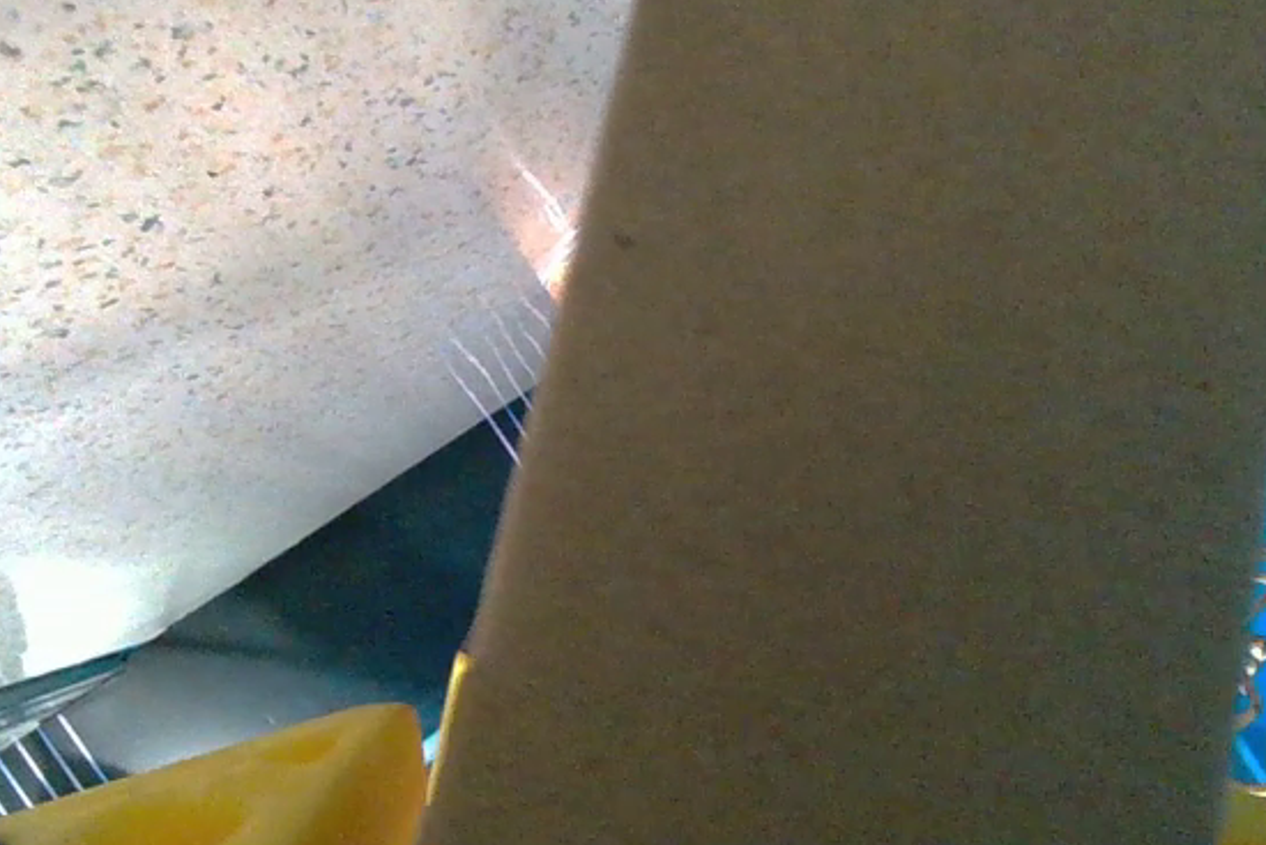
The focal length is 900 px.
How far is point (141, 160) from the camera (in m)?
0.155
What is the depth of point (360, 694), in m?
0.775
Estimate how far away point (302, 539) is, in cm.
72.7
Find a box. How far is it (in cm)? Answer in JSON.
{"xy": [912, 475], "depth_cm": 5.2}
